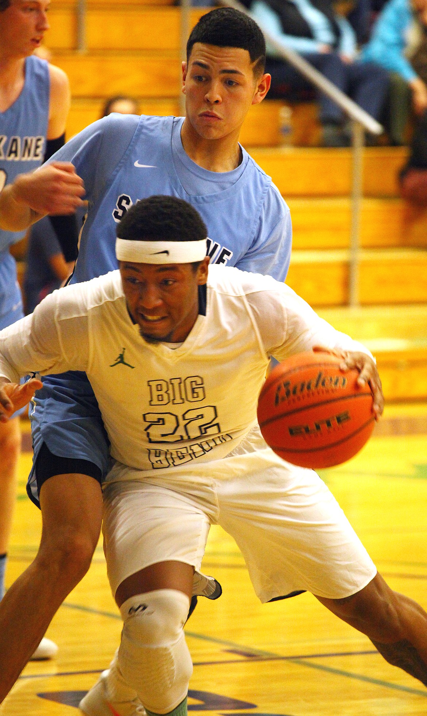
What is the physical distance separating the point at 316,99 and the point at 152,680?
12.6m

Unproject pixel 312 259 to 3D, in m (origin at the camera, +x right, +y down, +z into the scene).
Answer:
(0.76, -0.76, 15.27)

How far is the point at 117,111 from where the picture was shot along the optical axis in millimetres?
10516

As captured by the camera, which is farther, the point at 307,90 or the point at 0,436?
the point at 307,90

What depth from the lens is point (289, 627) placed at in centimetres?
754

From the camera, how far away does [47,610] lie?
493cm

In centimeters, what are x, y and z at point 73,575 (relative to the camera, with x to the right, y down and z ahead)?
(-35, 55, 497)

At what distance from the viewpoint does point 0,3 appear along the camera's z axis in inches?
248

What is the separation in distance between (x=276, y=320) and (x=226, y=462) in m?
0.61

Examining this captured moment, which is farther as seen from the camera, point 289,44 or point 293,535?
point 289,44

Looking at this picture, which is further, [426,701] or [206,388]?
[426,701]

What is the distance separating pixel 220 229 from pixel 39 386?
1.02 meters

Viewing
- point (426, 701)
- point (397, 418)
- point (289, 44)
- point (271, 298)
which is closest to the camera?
point (271, 298)

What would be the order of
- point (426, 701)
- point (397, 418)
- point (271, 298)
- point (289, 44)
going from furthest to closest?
point (289, 44), point (397, 418), point (426, 701), point (271, 298)

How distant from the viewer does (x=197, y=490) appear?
5445 millimetres

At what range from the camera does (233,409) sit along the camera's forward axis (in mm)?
5406

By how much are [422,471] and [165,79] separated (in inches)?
237

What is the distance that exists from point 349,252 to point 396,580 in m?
7.54

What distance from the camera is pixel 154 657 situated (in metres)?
4.84

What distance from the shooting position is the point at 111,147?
224 inches

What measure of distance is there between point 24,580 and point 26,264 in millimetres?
7600

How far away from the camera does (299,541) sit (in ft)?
17.8

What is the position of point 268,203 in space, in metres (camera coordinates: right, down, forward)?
(0.16, -0.46, 5.90)
